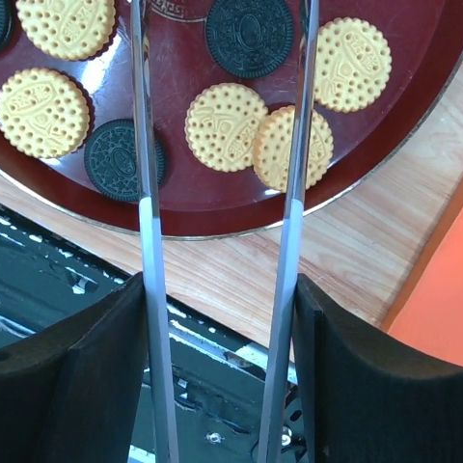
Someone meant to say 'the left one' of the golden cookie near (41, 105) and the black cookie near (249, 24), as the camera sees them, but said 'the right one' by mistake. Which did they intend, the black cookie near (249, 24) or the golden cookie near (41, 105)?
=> The golden cookie
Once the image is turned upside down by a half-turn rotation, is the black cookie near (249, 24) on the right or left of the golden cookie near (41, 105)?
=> Left
